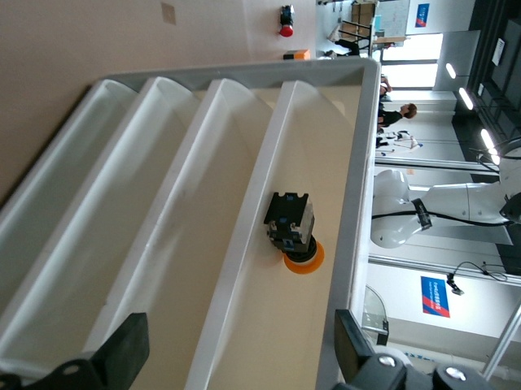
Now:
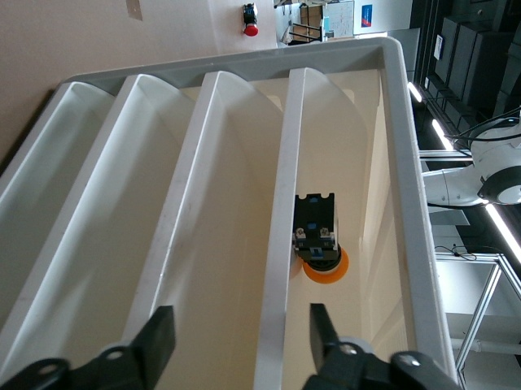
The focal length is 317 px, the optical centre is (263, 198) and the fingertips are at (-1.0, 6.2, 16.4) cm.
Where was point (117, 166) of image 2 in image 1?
[133, 153]
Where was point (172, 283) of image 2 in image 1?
[158, 254]
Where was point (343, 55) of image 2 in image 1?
[332, 72]
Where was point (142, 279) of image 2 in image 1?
[133, 247]
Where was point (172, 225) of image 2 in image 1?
[162, 207]
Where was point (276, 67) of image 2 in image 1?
[274, 78]
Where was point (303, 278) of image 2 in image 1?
[281, 266]
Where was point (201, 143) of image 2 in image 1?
[198, 140]
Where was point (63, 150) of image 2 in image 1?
[93, 136]
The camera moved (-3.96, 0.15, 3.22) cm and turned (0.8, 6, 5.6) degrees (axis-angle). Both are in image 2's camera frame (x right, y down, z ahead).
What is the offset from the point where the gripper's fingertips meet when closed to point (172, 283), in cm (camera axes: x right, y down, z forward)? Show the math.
Same point in image 1: (158, 254)
Lens distortion: small
Without the rotation = (158, 254) rotated by (-0.8, -6, -5.6) degrees = (126, 273)
Shift in x = 126 - 172 = -46 px
Pixels from centre = 126 - 263 = -137 px
Depth = (focal length × move right - pixels from centre × move ahead) / shift = (317 × (-3.96) - (-137) × 3.22) / (-46) = (-1255.32 - (-441.14)) / (-46) = -814.18 / (-46) = 17.7 cm
Right of the camera = (x - centre x) × depth / focal length = (172 - 263) × 17.7 / 317 = -5.1 cm
Down from the camera = (y - centre y) × depth / focal length = (283 - 198) × 17.7 / 317 = 4.7 cm
From the fingertips = (right, down, depth) - fingertips = (-5.1, 4.7, 17.7) - (-1.0, 6.2, 16.4) = (-4.1, -1.5, 1.3) cm
Is that point where the fingertips would close? maybe
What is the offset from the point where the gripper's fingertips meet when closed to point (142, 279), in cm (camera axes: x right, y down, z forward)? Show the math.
Same point in image 1: (133, 247)
Lens distortion: small
Without the rotation = (133, 247) rotated by (-0.8, -6, -5.6) degrees = (98, 269)
Shift in x = 98 - 142 = -44 px
Pixels from centre = 98 - 263 = -165 px
Depth = (focal length × move right - pixels from centre × move ahead) / shift = (317 × (-3.96) - (-165) × 3.22) / (-44) = (-1255.32 - (-531.3)) / (-44) = -724.02 / (-44) = 16.5 cm
Right of the camera = (x - centre x) × depth / focal length = (142 - 263) × 16.5 / 317 = -6.3 cm
Down from the camera = (y - centre y) × depth / focal length = (279 - 198) × 16.5 / 317 = 4.2 cm
From the fingertips = (right, down, depth) - fingertips = (-6.3, 4.2, 16.5) - (-1.0, 6.2, 16.4) = (-5.3, -2.0, 0.1) cm
Is that point where the fingertips would close? no
